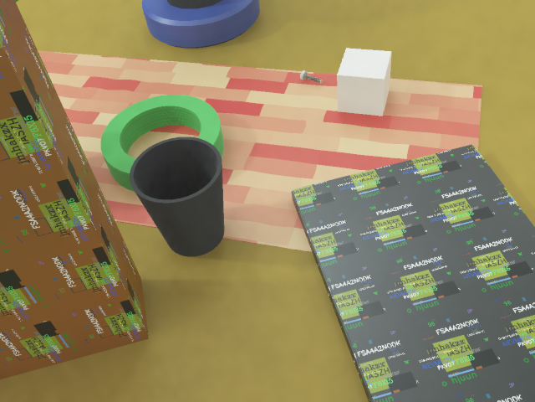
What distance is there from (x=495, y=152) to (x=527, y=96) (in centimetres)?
8.7

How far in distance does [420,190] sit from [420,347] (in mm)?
141

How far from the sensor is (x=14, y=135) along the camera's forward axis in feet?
0.90

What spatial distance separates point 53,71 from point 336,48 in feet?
1.06

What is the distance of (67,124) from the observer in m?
0.33

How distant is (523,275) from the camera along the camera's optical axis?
0.41 meters

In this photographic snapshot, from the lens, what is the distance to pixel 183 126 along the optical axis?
579 mm

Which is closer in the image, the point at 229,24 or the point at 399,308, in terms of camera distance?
the point at 399,308

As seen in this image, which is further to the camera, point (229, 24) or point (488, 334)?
point (229, 24)

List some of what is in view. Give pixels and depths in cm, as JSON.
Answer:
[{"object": "cup", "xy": [180, 178], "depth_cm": 47.3}]

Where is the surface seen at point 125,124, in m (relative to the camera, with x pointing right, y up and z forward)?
(-0.133, 0.072, 0.552)

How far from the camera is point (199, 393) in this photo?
1.284ft

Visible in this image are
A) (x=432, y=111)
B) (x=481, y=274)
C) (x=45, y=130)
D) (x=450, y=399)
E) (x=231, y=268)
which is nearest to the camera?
(x=45, y=130)

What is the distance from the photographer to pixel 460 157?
1.625 feet

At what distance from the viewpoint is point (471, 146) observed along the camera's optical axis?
19.82 inches

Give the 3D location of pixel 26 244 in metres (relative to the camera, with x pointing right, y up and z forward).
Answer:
(-0.134, -0.024, 0.327)

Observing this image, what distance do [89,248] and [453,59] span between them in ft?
1.43

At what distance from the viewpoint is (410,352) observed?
15.05 inches
